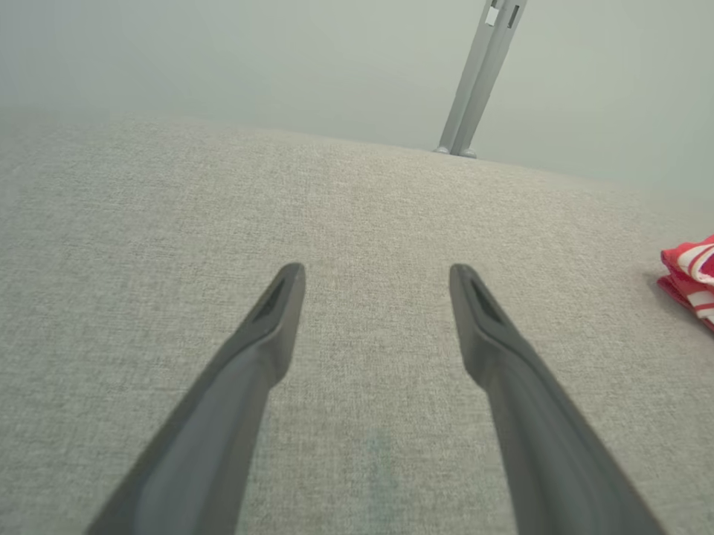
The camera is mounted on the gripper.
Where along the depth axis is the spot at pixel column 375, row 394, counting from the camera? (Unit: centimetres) About 15.7 cm
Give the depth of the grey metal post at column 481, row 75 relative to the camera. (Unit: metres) About 0.609 m
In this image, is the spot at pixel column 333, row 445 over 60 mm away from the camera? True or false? True
